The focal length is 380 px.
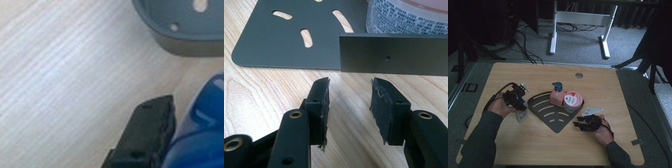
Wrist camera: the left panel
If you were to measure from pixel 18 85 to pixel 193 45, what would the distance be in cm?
9.7

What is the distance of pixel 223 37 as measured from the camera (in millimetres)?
168

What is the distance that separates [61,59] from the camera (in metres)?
0.213

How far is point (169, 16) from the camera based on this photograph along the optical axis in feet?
0.655

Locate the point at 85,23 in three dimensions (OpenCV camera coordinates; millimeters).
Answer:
(-12, -32, 212)

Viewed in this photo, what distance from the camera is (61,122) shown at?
21.0 centimetres

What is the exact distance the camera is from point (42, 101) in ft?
0.701

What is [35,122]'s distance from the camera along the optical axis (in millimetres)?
214

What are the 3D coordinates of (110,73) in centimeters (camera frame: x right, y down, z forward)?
(0.0, -0.5, 20.6)

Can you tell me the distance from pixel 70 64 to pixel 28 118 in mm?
36

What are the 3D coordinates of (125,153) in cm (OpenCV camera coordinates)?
(0.4, 1.7, 9.4)

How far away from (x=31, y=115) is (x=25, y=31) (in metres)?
0.044

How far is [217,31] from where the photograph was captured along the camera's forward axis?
0.192 m

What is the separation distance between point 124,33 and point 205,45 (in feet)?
0.158

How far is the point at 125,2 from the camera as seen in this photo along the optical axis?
0.207 metres

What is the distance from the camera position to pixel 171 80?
0.197 metres
